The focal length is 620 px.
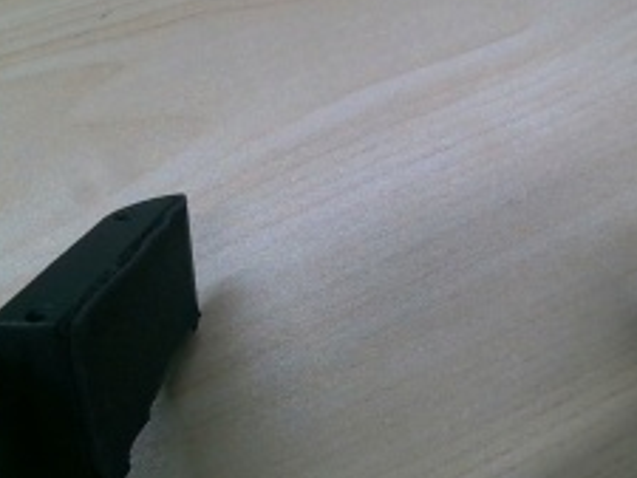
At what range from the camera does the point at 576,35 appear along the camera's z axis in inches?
5.02

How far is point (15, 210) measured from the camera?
121 mm

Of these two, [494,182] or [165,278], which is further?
[494,182]

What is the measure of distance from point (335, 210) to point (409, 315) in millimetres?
24

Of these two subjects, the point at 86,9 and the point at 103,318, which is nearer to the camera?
the point at 103,318

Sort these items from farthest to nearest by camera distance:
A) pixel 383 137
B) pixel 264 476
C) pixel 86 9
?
1. pixel 86 9
2. pixel 383 137
3. pixel 264 476

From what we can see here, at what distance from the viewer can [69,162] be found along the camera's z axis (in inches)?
4.92

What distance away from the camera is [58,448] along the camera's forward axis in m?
0.068

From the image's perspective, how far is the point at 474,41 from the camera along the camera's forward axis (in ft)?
0.423

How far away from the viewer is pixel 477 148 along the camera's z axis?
11.8 cm

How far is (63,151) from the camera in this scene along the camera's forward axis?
0.413 feet

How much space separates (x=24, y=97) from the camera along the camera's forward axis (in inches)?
5.21

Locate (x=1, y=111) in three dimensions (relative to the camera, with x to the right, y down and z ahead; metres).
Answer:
(-0.065, -0.026, 0.131)

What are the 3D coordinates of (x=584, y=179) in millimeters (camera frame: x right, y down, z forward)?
(51, -11, 114)

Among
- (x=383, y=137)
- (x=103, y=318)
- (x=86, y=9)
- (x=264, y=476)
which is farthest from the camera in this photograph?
(x=86, y=9)

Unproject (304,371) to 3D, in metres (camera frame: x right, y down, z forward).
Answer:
(-0.002, 0.022, 0.104)

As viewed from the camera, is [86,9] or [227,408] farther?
[86,9]

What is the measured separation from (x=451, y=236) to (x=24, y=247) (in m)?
0.078

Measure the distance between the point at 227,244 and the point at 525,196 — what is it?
5.6 centimetres

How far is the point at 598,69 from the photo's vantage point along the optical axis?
12.3 centimetres

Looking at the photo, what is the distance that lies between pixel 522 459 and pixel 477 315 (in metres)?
0.024

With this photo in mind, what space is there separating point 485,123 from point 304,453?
0.071 m

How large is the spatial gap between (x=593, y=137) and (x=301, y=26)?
0.067 meters
